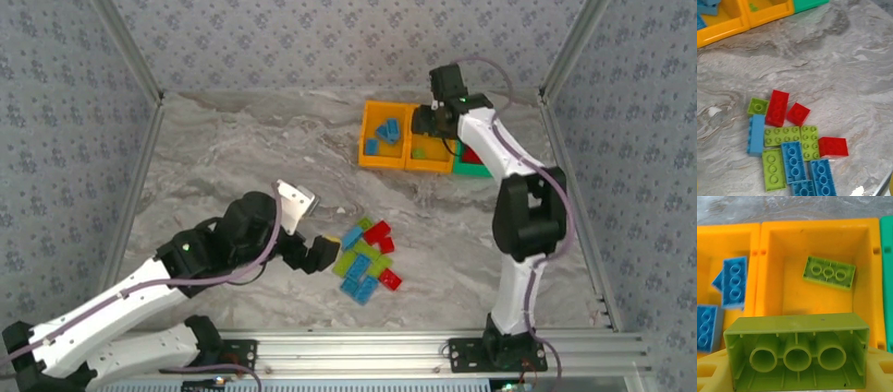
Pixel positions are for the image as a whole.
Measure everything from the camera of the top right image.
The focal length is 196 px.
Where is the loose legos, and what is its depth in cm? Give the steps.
Pixel: (792, 151)
Edge pixels: (746, 147), (846, 148)
Apparent size = √((846 − 746)² + (148 − 147)²) = 100 px
Real size ≈ 17.0 cm
Distance = focal length × real size ÷ apparent size = 196 × 17.0 ÷ 100 = 33.3 cm
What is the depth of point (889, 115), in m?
0.417
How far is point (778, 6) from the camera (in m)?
0.441
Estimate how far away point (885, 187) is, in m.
0.344
